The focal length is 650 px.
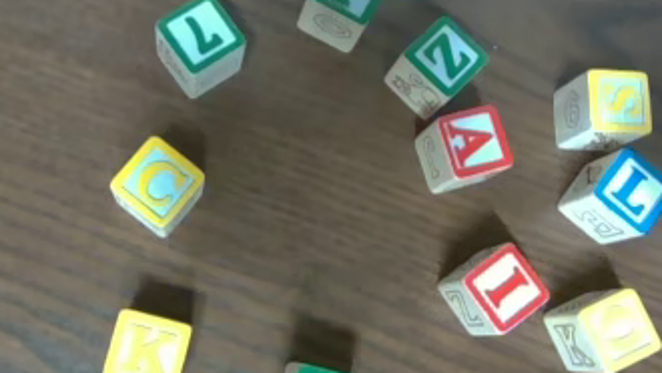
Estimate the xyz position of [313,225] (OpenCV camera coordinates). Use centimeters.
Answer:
(-0.9, 1.9, 30.9)

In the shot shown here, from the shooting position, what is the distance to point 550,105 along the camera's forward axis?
352 millimetres

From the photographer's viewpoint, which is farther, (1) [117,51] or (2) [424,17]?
(2) [424,17]

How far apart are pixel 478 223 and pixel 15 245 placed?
0.218m

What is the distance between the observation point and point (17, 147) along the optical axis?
0.285m

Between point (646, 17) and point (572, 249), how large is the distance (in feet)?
0.447

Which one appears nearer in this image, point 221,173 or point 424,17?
point 221,173

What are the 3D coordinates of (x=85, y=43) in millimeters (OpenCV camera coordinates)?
(-118, -69, 304)

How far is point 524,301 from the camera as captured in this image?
0.291 metres

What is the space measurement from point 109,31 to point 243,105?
74mm

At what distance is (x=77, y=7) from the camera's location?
0.308m

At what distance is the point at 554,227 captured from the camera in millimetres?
336

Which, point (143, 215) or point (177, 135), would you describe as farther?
point (177, 135)

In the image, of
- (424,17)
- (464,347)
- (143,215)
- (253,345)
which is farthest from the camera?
(424,17)

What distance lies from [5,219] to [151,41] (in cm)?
11.0

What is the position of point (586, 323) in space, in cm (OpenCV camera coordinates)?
(10.9, 6.0, 29.5)

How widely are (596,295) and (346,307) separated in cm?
11.2

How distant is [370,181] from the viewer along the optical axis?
1.051 feet

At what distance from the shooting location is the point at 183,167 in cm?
27.1

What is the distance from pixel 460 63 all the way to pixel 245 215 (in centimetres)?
12.0

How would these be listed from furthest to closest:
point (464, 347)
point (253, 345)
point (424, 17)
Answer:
point (424, 17), point (464, 347), point (253, 345)

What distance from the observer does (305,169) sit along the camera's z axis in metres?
0.315

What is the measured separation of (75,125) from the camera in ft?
0.965
